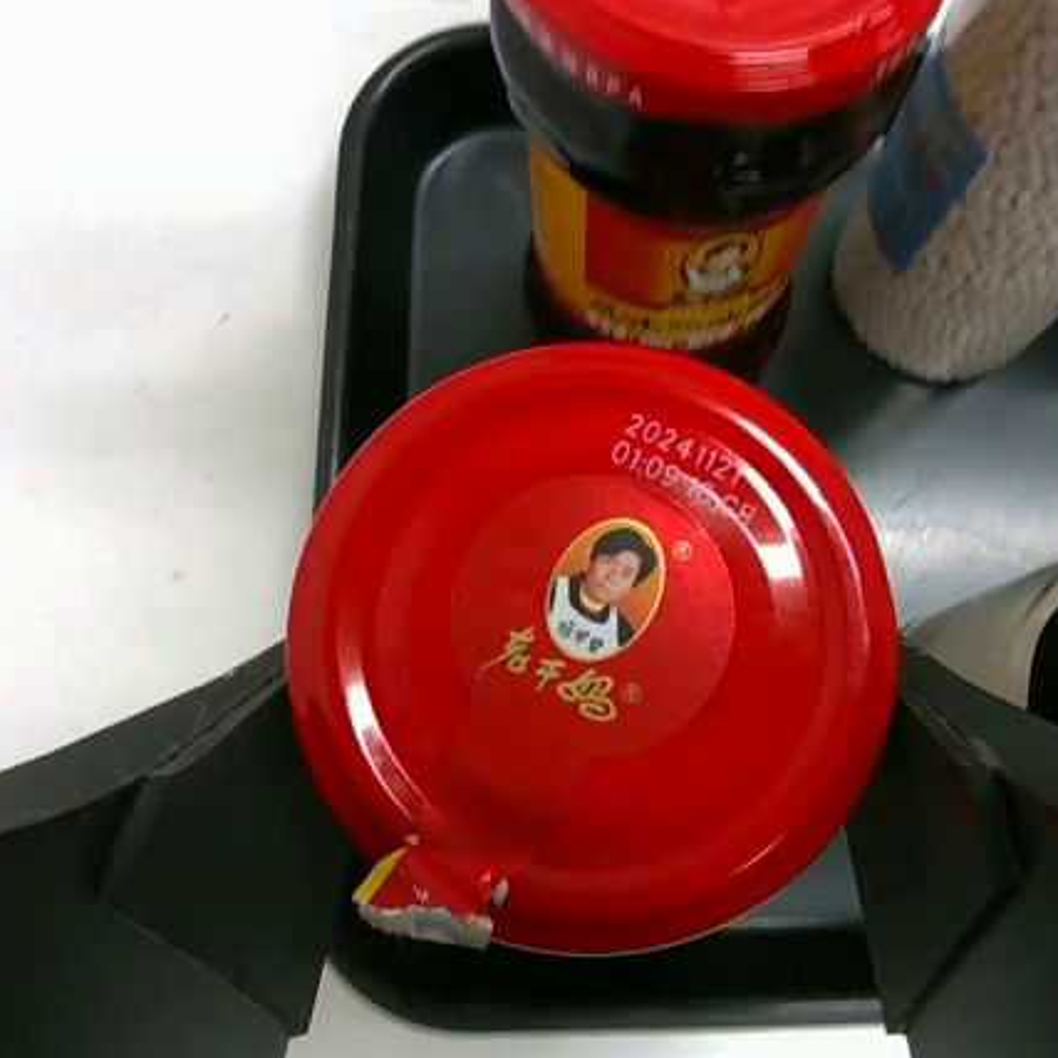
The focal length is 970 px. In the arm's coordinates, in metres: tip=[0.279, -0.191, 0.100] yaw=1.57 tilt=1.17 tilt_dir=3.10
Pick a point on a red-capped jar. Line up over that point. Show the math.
Red-capped jar: at (590, 638)
Where the gripper would land: (600, 629)
Error right in the picture ≈ -0.004 m
Error up in the picture ≈ -0.009 m
Picture right, in the arm's axes = (cos(yaw), sin(yaw)) = (cos(1.57), sin(1.57)) = (0.001, 1.000)
Picture up, in the arm's axes = (-sin(yaw), cos(yaw)) = (-1.000, 0.001)
Move = error right × picture right + error up × picture up = -0.004 × (0.001, 1.000) + (-0.009) × (-1.000, 0.001) = (0.009, -0.004) m
New position = tip + move = (0.279, -0.191) + (0.009, -0.004) = (0.288, -0.195) m
Distance to move = √(0.009² + (-0.004)²) = 0.010 m
Already lined up (within 0.02 m)? 0.010 < 0.02, so yes
